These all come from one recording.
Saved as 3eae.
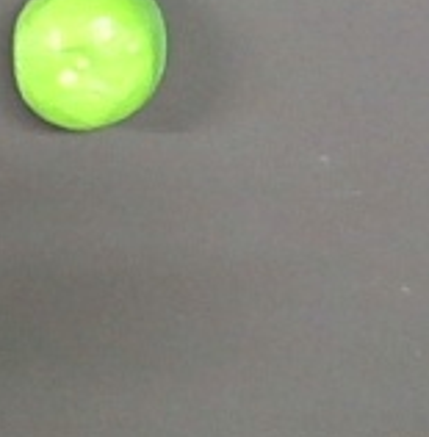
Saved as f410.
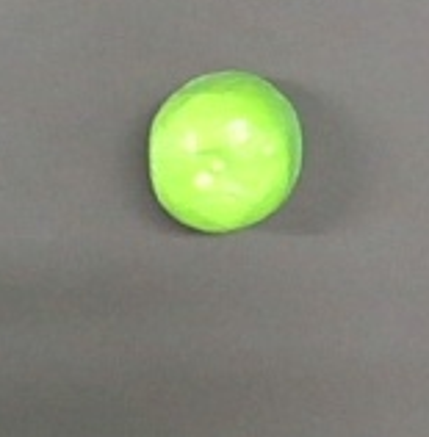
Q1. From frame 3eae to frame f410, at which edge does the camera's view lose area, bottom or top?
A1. bottom

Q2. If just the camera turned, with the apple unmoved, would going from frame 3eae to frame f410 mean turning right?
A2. no

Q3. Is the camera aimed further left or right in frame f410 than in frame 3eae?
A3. left

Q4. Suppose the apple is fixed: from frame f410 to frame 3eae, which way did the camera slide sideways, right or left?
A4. right

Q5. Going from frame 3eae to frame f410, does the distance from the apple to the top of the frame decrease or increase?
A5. increase

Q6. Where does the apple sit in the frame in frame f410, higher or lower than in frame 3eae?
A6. lower

